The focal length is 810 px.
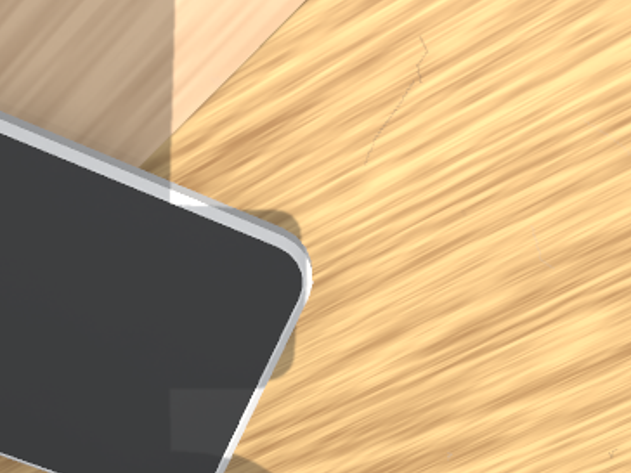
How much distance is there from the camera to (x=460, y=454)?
186 millimetres

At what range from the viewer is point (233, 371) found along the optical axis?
16.5 centimetres

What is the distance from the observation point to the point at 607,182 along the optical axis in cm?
16.7

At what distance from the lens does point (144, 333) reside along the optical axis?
0.531 feet

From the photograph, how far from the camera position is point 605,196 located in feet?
0.549

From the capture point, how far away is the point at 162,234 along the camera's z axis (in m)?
0.155

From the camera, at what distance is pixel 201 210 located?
15.5 cm

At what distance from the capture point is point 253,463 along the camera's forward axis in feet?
0.606
